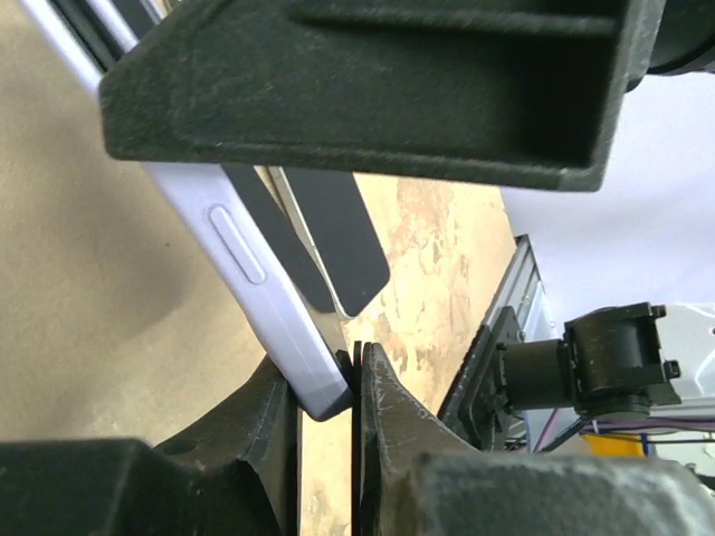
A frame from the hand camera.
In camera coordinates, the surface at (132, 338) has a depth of 17 cm.
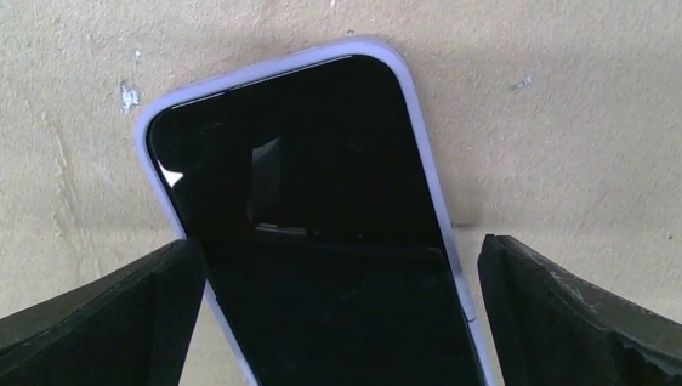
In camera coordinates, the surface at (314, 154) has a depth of 14 cm.
